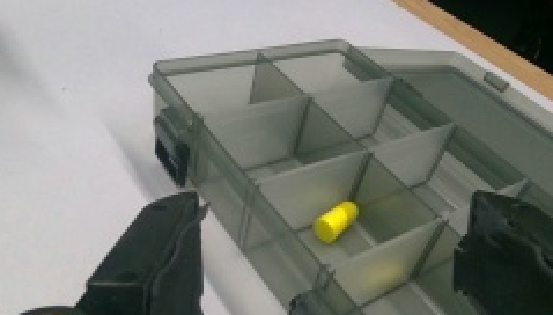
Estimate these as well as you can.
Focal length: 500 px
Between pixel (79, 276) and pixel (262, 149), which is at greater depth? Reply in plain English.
Pixel (262, 149) is the farther one.
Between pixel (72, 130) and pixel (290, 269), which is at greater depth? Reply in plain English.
Pixel (72, 130) is the farther one.
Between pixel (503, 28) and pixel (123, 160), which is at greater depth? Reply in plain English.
Pixel (503, 28) is the farther one.
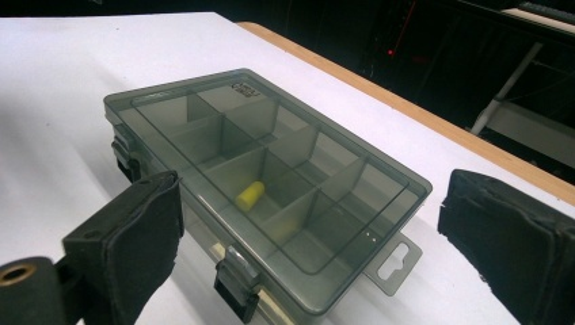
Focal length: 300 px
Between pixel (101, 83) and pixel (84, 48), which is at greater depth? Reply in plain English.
Pixel (84, 48) is the farther one.
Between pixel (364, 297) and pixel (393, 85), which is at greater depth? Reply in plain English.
Pixel (393, 85) is the farther one.
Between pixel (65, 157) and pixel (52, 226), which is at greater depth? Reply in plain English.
Pixel (65, 157) is the farther one.
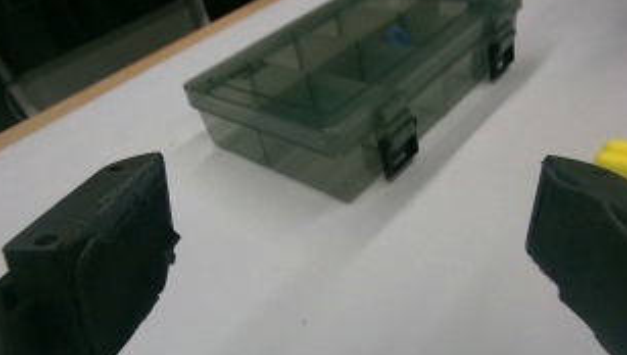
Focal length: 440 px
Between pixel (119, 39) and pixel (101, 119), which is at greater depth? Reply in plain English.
Pixel (119, 39) is the farther one.
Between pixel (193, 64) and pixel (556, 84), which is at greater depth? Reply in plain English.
Pixel (193, 64) is the farther one.
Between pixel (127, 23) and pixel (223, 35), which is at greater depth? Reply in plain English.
Pixel (127, 23) is the farther one.
